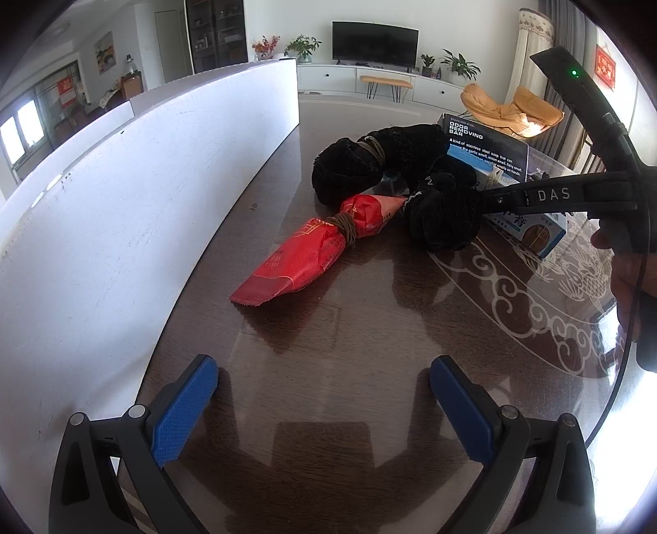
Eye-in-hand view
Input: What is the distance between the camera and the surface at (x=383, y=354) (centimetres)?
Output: Somewhere near 11.9 cm.
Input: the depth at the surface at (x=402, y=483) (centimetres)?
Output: The surface at (x=402, y=483) sits about 8.2 cm away.
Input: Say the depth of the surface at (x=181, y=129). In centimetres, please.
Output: It's 10.1 cm away.
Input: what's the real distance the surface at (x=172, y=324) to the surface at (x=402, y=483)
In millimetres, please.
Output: Just about 145 mm.
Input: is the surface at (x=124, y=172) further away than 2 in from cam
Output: Yes
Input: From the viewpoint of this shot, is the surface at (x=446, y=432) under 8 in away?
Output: Yes
